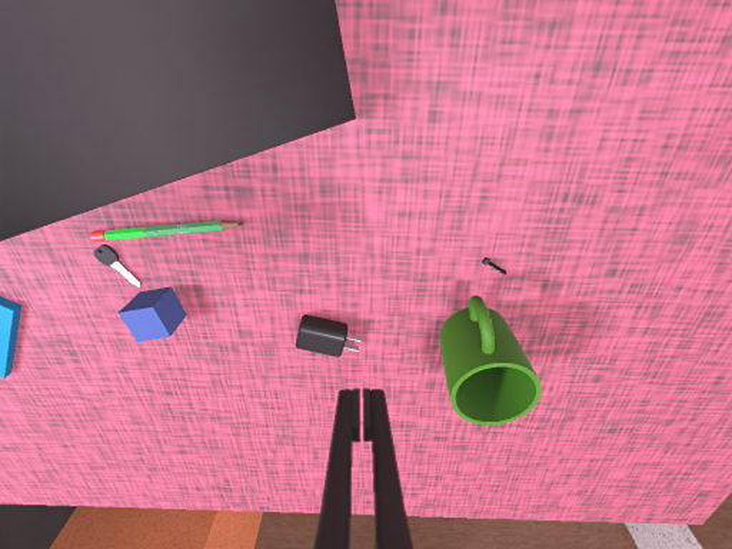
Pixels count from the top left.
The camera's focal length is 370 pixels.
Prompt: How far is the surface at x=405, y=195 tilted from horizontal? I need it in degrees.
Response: 0

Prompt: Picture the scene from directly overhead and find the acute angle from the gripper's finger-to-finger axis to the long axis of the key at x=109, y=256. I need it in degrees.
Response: 58

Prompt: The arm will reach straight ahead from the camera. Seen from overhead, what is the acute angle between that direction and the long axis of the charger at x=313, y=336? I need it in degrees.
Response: 78

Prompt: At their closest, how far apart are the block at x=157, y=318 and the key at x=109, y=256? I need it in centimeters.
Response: 0.7

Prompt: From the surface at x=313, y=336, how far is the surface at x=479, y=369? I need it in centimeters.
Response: 15.2

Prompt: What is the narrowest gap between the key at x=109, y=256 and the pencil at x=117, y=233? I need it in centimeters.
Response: 0.5

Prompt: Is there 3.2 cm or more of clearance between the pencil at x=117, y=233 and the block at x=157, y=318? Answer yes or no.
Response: yes

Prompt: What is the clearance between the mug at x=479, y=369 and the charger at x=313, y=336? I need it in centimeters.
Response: 7.8

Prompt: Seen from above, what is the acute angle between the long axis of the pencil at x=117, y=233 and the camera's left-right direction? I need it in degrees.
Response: 6

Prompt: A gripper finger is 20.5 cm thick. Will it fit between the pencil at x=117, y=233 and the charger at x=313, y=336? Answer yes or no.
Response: no

